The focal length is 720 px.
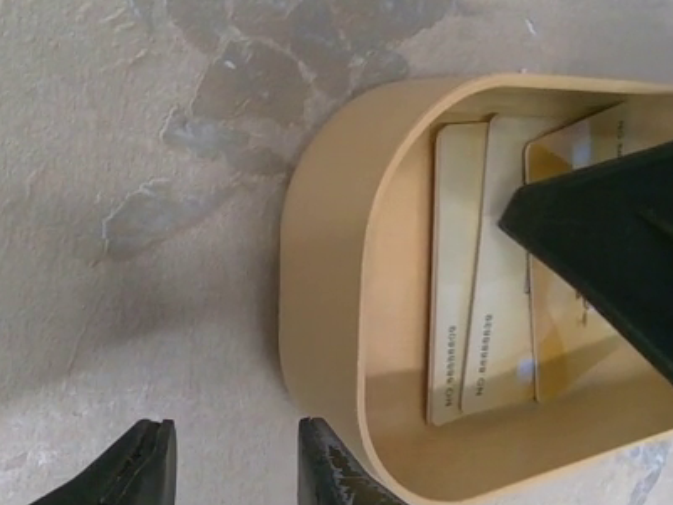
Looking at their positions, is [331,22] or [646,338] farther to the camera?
[331,22]

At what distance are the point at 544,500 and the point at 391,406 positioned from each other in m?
0.099

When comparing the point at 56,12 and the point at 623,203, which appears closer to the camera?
the point at 56,12

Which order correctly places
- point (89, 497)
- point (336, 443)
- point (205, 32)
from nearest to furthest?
1. point (89, 497)
2. point (336, 443)
3. point (205, 32)

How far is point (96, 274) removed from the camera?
15.9 cm

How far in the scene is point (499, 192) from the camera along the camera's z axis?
0.691 feet

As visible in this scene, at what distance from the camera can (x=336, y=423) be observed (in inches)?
6.29

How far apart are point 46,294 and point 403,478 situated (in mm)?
97

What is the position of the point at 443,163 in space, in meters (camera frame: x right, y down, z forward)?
(0.028, -0.023, 0.198)

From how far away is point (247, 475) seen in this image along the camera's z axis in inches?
7.50

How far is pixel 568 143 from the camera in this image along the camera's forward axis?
0.714ft

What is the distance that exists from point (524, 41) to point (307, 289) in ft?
0.352

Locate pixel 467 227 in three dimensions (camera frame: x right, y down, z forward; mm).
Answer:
(36, -7, 207)

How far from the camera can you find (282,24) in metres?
0.175

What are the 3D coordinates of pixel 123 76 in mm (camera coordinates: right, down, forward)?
(-46, -38, 155)

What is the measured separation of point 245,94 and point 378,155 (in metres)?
0.041

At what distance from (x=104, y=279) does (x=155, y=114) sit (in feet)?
0.126

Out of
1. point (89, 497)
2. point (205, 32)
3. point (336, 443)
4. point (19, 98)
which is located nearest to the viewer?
point (89, 497)

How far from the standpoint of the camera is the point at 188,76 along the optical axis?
16.4 cm

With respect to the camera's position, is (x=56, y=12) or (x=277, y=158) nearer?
(x=56, y=12)

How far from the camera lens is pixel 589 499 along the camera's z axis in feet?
0.928

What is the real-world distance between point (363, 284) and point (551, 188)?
0.066 metres

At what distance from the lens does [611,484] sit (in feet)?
0.950
